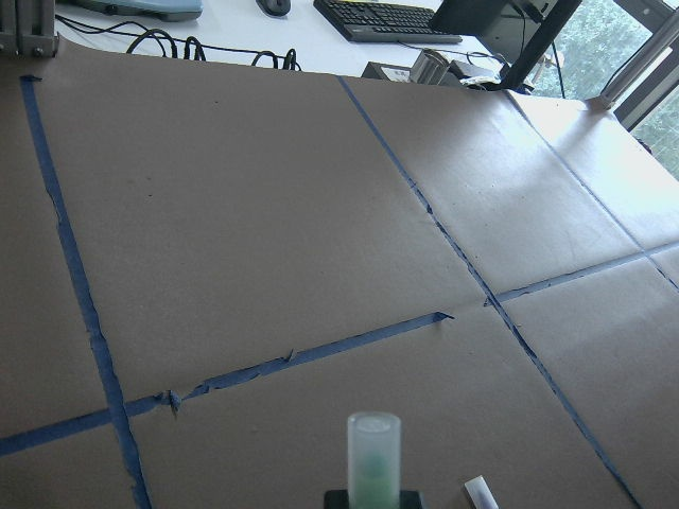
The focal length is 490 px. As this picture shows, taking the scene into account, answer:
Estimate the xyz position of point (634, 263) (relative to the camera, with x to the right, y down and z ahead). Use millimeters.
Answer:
(451, 9, 752)

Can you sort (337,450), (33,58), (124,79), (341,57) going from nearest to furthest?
(337,450)
(33,58)
(124,79)
(341,57)

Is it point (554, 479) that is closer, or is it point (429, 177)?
point (554, 479)

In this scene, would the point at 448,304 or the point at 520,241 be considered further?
the point at 520,241

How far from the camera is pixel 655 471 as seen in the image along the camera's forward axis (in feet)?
1.609

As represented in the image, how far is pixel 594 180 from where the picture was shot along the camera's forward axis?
0.887m

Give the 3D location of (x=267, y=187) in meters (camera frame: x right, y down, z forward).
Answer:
(-0.075, -0.073, 0.512)

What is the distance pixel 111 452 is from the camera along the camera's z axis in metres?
0.303

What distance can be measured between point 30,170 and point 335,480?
34.5 centimetres

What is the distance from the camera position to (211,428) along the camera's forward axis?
0.337 meters

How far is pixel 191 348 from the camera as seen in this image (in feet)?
1.205

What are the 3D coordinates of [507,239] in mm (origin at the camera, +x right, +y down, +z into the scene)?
(218, -24, 643)

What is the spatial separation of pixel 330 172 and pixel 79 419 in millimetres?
365

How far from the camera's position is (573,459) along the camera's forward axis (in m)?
0.456

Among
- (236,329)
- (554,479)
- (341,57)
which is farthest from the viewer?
(341,57)

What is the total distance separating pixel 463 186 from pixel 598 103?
0.733 m

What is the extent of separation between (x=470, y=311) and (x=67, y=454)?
385 millimetres

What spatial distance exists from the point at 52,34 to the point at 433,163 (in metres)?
0.465

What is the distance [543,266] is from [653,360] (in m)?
0.173

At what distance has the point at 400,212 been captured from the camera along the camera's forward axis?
0.581m

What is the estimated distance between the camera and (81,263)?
0.372 metres

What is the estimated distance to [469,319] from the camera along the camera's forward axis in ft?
1.693

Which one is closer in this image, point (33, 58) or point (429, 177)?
point (33, 58)
